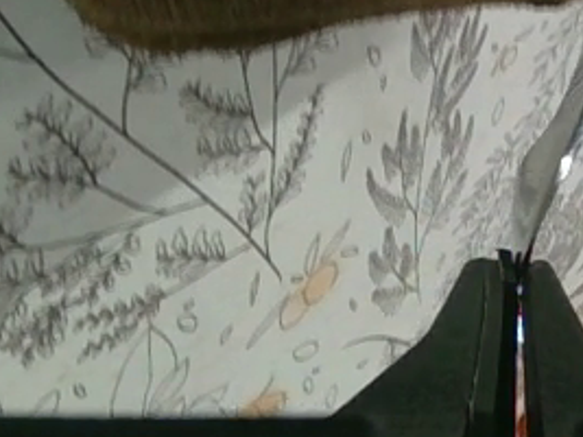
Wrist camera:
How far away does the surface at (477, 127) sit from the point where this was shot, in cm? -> 22.4 cm
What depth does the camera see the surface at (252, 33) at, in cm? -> 10.7 cm
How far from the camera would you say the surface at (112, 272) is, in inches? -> 6.3 in
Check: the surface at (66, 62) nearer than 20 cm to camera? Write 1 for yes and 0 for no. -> 1
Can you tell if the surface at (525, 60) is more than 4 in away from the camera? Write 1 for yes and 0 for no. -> 1
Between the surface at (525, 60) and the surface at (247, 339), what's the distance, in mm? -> 92 mm
